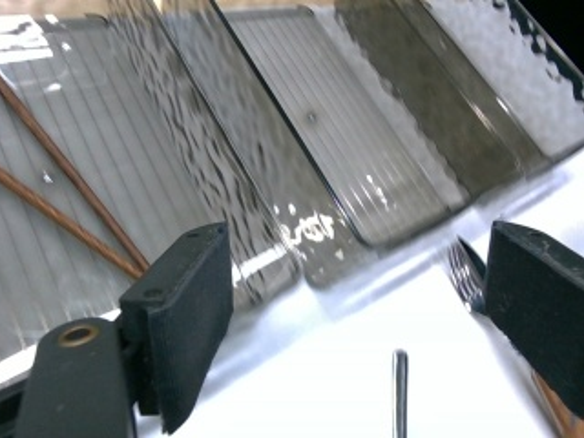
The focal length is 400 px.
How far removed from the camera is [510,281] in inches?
3.36

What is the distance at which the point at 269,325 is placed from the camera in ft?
0.790

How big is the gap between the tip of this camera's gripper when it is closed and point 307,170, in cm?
10.5

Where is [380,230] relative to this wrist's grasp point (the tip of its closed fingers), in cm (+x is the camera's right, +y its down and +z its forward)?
(4.7, 0.1, 18.4)

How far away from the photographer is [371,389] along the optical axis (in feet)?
0.790

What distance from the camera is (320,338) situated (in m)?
0.246

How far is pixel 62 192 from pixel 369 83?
26.3 centimetres

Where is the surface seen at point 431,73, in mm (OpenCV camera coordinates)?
(109, -113, 299)

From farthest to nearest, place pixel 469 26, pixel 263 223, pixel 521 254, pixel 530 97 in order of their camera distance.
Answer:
pixel 469 26 > pixel 530 97 > pixel 263 223 > pixel 521 254

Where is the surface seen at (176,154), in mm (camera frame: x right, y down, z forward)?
(-77, -43, 273)

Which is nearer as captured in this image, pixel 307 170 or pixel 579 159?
pixel 307 170

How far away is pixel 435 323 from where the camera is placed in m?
0.275

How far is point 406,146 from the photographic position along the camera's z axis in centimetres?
34.5

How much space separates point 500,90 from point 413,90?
181 mm

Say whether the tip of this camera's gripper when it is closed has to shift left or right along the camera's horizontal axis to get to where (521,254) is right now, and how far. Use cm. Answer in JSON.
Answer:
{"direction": "right", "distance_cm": 2.9}

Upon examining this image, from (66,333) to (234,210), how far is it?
6.17 inches

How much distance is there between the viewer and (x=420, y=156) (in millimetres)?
339

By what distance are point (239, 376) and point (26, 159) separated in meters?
0.175

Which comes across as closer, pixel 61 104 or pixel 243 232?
pixel 243 232

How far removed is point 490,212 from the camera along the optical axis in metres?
0.345

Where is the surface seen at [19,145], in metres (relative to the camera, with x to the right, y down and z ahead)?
(-0.159, -0.043, 0.246)

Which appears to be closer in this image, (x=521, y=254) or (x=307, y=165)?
(x=521, y=254)

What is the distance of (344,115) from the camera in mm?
341

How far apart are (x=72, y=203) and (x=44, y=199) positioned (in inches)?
0.53

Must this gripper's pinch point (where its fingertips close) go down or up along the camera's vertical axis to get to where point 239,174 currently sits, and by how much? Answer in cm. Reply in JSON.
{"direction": "up", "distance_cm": 3.0}

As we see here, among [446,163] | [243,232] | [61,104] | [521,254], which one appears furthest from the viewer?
[446,163]

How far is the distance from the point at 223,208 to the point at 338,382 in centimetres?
12.5
